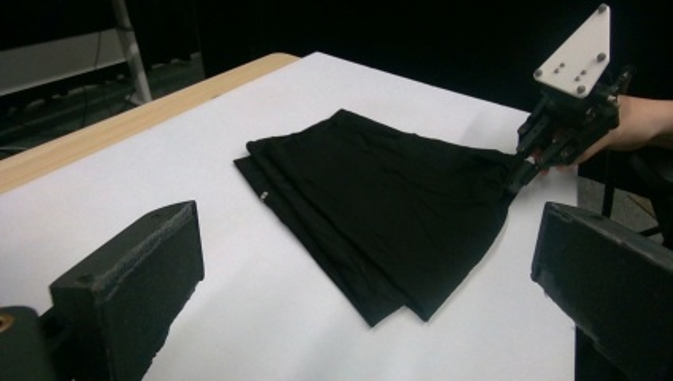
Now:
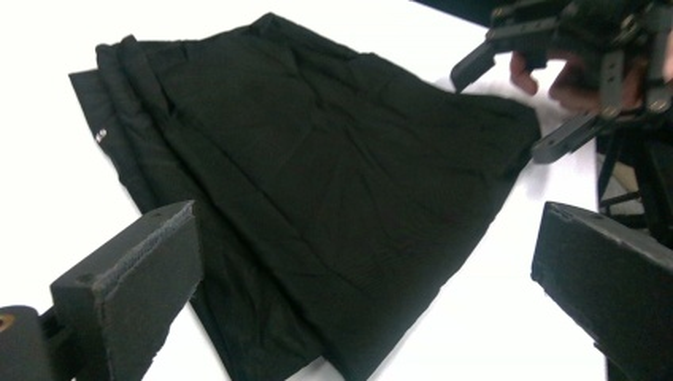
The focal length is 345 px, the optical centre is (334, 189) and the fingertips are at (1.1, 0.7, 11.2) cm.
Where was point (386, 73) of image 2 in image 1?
[423, 144]
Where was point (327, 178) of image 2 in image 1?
[396, 213]
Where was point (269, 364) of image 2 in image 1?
[381, 305]
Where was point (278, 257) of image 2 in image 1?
[376, 255]
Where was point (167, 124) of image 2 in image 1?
[303, 187]
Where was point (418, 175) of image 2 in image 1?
[450, 208]
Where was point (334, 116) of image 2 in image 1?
[394, 175]
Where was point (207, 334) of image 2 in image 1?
[343, 294]
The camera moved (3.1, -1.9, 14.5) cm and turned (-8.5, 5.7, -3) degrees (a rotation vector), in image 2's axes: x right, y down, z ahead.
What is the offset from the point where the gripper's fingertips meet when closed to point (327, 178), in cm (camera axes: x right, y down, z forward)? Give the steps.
Match in image 1: (396, 213)
Lens distortion: small
Without the rotation = (396, 213) rotated by (8.5, -5.7, 3) degrees = (361, 164)
Parallax in x = 361 − 327 = 34 px
Pixels from centre = 361 − 334 = 27 px
Depth = (focal length × move right − pixels from centre × move ahead) ÷ parallax = (345 × 3.1 − 27 × 14.5) ÷ 34 = (1069.5 − 391.5) ÷ 34 = 678 ÷ 34 = 19.9 cm
Right of the camera = (x − centre x) × depth ÷ focal length = (327 − 334) × 19.9 ÷ 345 = -0.4 cm
Down from the camera = (y − centre y) × depth ÷ focal length = (178 − 189) × 19.9 ÷ 345 = -0.6 cm
Offset = (right, down, depth) − fingertips = (-0.4, -0.6, 19.9) − (1.1, 0.7, 11.2) = (-1.5, -1.3, 8.7) cm
Between the fingers? no
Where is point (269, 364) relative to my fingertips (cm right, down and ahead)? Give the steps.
Match in image 1: (381, 305)
Lens distortion: small
Without the rotation = (381, 305) rotated by (8.5, -5.7, 3) degrees = (341, 251)
Parallax in y = 251 − 364 = -113 px
Pixels from centre = 251 − 189 = 62 px
Depth = (focal length × move down − pixels from centre × move ahead) ÷ parallax = (345 × (-1.9) − 62 × 14.5) ÷ (-113) = (-655.5 − 899) ÷ (-113) = -1554.5 ÷ (-113) = 13.8 cm
Right of the camera = (x − centre x) × depth ÷ focal length = (269 − 334) × 13.8 ÷ 345 = -2.6 cm
Down from the camera = (y − centre y) × depth ÷ focal length = (364 − 189) × 13.8 ÷ 345 = 7.0 cm
Offset = (right, down, depth) − fingertips = (-2.6, 7.0, 13.8) − (1.1, 0.7, 11.2) = (-3.7, 6.3, 2.6) cm
Between the fingers? no
